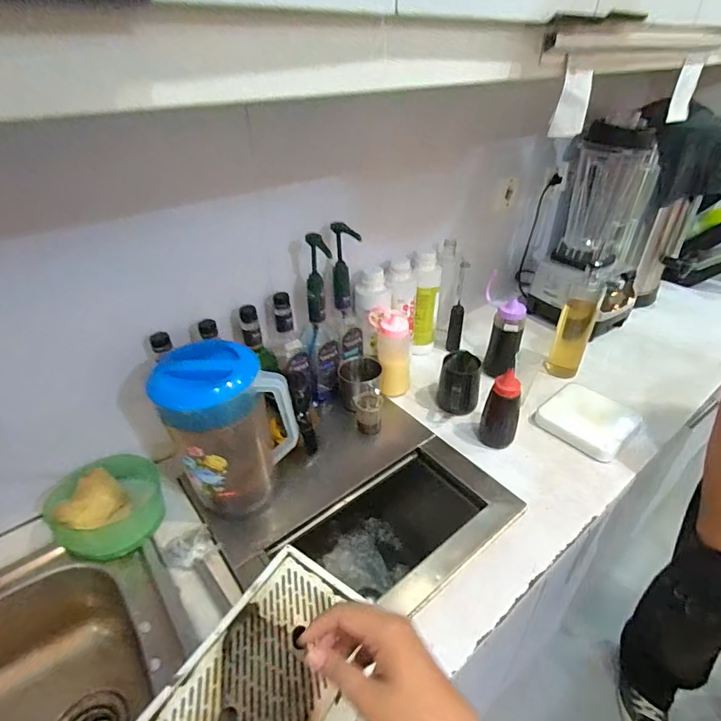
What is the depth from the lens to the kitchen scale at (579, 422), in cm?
87.9
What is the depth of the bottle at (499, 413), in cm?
83.3
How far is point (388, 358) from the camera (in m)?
0.913
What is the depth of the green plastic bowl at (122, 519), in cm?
72.9
